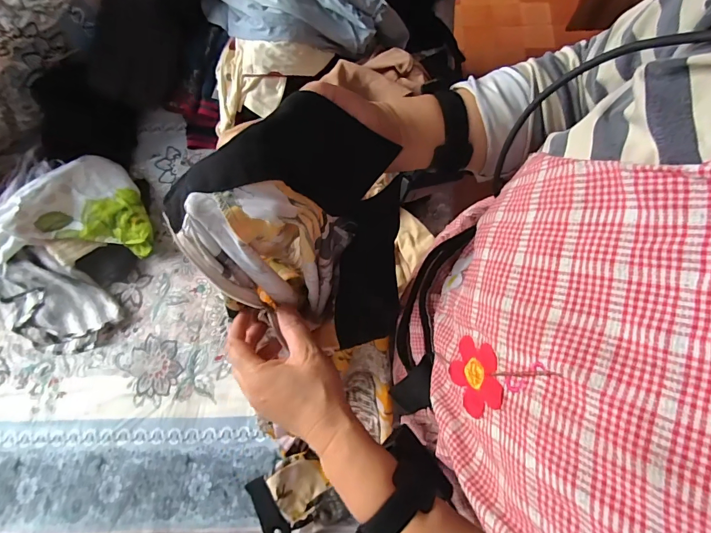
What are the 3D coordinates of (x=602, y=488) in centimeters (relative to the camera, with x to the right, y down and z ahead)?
(10.3, 9.2, 16.9)

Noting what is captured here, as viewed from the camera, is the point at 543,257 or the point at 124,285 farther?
the point at 124,285

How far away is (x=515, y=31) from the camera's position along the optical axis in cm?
140.9

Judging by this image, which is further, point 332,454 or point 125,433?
point 125,433

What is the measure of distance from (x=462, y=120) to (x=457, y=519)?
1.037ft

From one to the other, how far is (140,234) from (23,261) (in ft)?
0.640

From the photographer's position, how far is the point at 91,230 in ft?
2.309

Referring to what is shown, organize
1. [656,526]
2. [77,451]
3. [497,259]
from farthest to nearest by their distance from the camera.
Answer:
[77,451], [497,259], [656,526]

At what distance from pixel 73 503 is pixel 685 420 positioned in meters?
0.819

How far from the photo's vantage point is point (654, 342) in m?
0.167

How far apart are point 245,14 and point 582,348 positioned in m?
0.759

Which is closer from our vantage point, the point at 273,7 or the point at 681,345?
the point at 681,345

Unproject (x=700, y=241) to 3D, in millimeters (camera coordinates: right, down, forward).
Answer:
(136, -10, 156)

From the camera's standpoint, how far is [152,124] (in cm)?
83.4

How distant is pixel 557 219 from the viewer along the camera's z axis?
21.0 cm

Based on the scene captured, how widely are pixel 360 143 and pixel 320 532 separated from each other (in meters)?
0.594

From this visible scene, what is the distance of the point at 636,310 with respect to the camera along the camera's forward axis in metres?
0.175

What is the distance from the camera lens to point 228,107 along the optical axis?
72.2 centimetres

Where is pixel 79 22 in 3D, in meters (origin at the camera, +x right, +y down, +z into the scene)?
(-0.517, -0.459, 0.731)

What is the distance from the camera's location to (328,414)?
329 mm

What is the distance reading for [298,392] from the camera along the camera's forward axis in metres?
0.338

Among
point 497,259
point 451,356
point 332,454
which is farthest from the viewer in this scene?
point 332,454

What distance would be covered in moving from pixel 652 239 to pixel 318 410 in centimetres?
26.0
